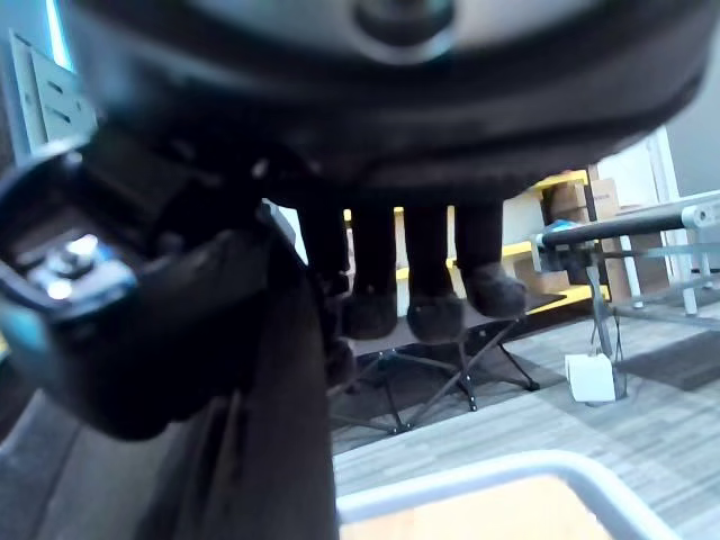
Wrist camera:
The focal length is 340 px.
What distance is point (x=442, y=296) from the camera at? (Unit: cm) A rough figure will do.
11 centimeters from the camera.
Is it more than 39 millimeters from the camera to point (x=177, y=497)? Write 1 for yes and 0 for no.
1
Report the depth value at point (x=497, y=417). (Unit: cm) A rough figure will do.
That's 141 centimeters.
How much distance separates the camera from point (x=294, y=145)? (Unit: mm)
53 millimeters.
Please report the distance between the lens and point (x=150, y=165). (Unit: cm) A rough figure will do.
Somewhere near 5 centimeters.
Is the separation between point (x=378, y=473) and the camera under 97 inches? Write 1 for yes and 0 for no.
1
